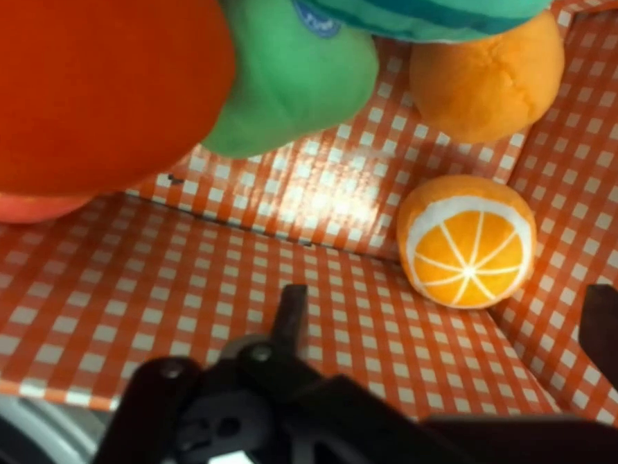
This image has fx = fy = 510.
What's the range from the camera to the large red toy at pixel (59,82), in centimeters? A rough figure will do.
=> approximately 9 centimeters
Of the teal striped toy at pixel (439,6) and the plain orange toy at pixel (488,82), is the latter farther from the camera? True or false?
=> true
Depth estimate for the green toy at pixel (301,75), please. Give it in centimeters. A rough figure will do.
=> approximately 15 centimeters
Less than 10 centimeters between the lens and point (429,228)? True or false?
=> false
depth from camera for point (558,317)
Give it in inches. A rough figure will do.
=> approximately 8 inches
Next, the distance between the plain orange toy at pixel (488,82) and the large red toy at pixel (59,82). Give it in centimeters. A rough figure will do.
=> approximately 14 centimeters
